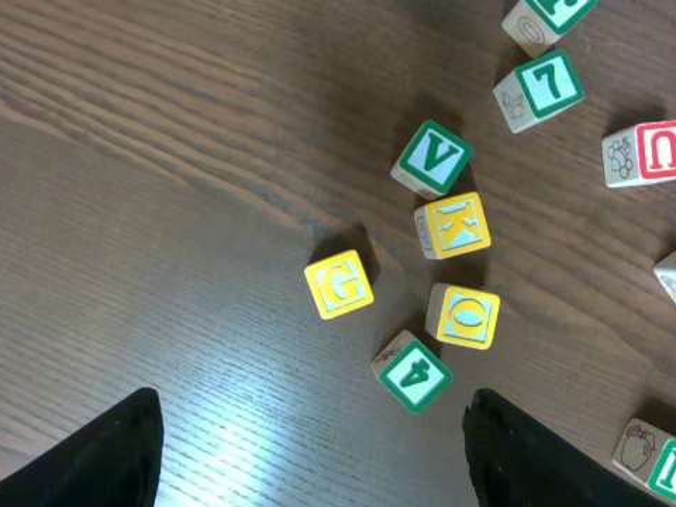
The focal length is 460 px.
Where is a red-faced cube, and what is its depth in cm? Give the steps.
Position in the image: (649, 152)
Edges: (646, 124), (653, 183)
Apparent size = √((653 - 646)² + (183 - 124)²) = 59 px
Physical size ≈ 3.1 cm
Depth = focal length × physical size / apparent size = 460 × 3.1 / 59 = 24.2 cm
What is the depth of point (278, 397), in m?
0.27
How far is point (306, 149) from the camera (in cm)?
27.3
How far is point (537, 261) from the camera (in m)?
0.27
